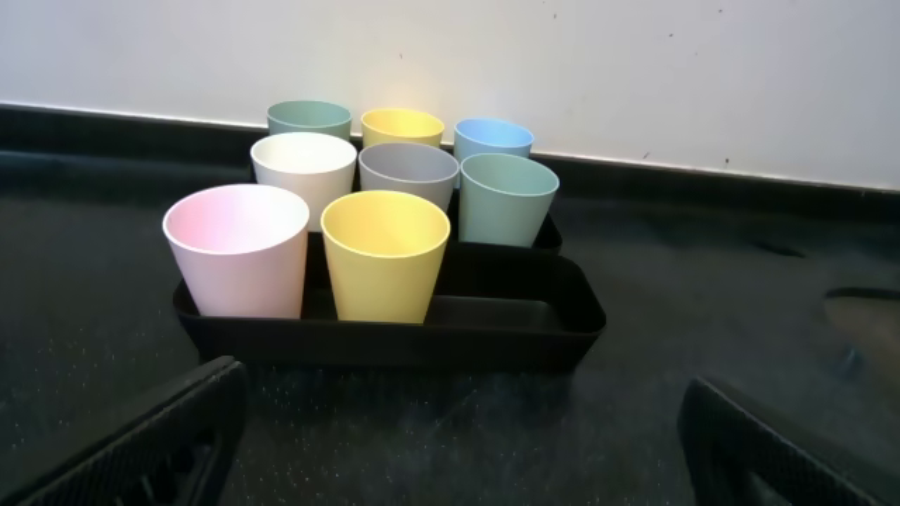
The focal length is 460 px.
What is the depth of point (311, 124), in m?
0.46
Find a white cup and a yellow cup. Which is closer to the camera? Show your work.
White cup: at (311, 149), depth: about 37.5 cm
Yellow cup: at (386, 226), depth: about 31.8 cm
Compare the depths: 31.8 < 37.5
Closer: yellow cup
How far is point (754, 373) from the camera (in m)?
0.35
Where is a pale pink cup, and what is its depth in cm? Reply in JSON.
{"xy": [235, 225], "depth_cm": 28.9}
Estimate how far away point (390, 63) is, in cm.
49.2
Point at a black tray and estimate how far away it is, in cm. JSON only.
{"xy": [516, 316], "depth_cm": 35.7}
